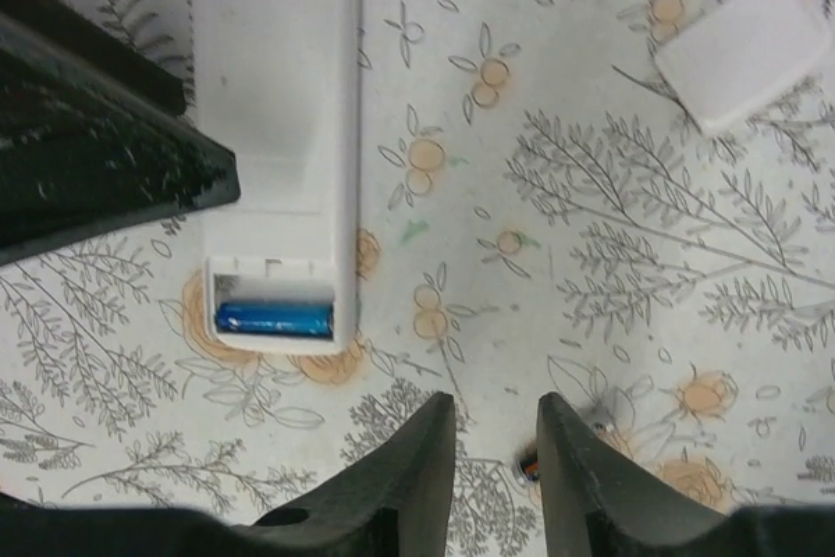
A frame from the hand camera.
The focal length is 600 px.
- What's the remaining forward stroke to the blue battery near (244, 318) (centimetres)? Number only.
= 6.3
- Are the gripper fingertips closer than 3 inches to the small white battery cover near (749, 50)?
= no
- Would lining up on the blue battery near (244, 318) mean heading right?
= no
